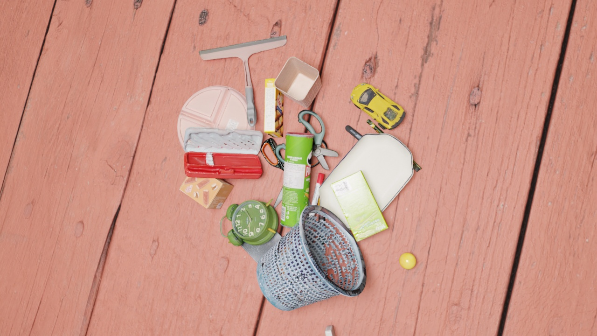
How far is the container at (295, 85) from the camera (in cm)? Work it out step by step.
Edge pixels: (280, 70), (318, 93)
Physical span across the line of sight ≈ 11.3 cm
Apparent span = √((318 - 280)² + (93 - 70)²) = 44 px
Focal length ≈ 430 px
Distance from the camera = focal length × physical span / apparent span = 430 × 11.3 / 44 = 110.4 cm
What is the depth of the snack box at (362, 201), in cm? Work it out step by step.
Edge pixels: (345, 177), (372, 235)
Physical span across the line of sight ≈ 15.7 cm
Apparent span = √((372 - 345)² + (235 - 177)²) = 64 px
Distance from the camera = focal length × physical span / apparent span = 430 × 15.7 / 64 = 105.5 cm
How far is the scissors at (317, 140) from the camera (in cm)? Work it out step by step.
Edge pixels: (315, 112), (282, 163)
Physical span across the line of sight ≈ 15.6 cm
Apparent span = √((315 - 282)² + (163 - 112)²) = 61 px
Distance from the camera = focal length × physical span / apparent span = 430 × 15.6 / 61 = 110.0 cm
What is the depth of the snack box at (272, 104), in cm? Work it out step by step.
Edge pixels: (274, 78), (273, 137)
Physical span across the line of sight ≈ 15.5 cm
Apparent span = √((274 - 273)² + (137 - 78)²) = 59 px
Distance from the camera = focal length × physical span / apparent span = 430 × 15.5 / 59 = 113.0 cm
